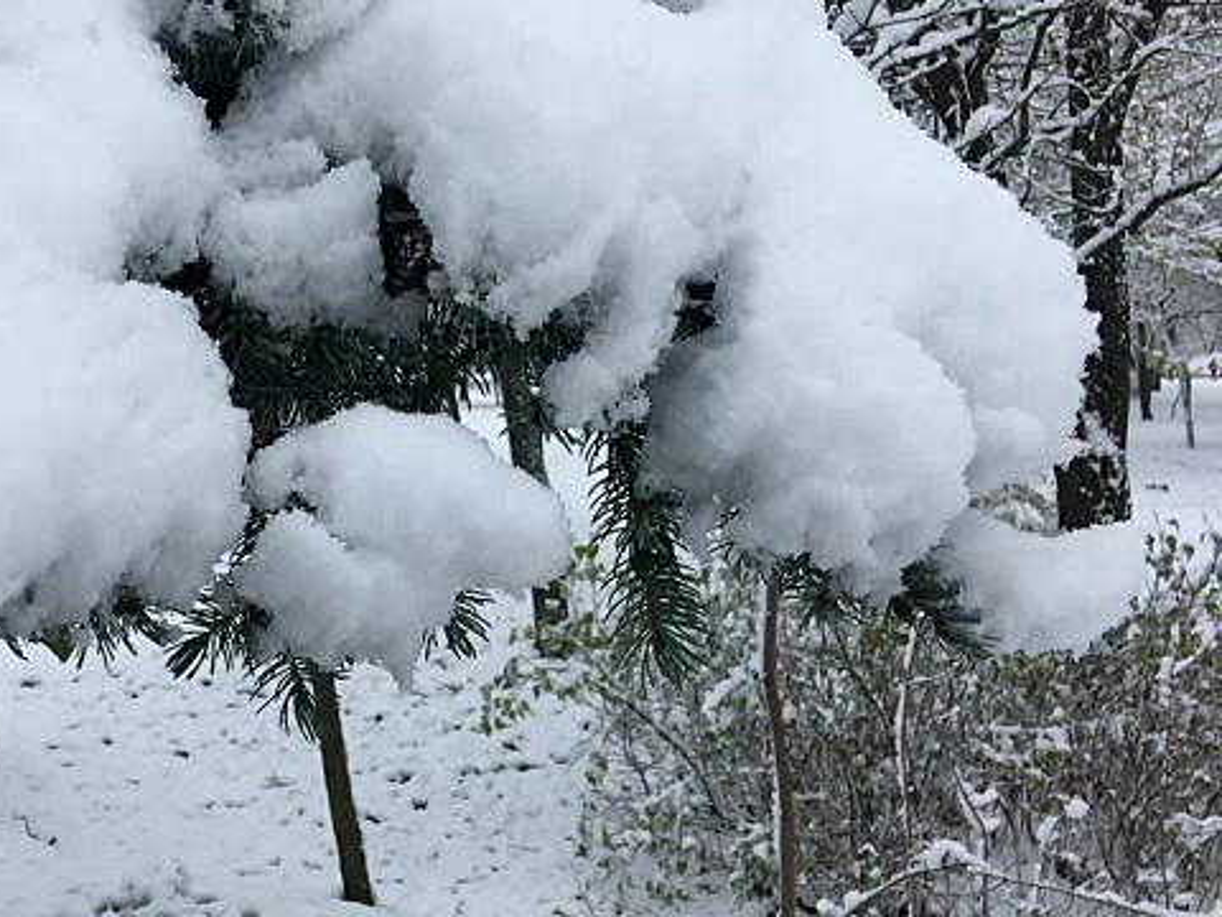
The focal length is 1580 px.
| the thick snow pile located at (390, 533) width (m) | 0.169 |
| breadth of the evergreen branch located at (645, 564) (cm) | 5.0 |
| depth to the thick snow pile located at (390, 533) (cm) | 81.7 |
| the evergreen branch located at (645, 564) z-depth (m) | 1.016 |
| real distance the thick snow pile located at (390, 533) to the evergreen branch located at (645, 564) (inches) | 10.1 |
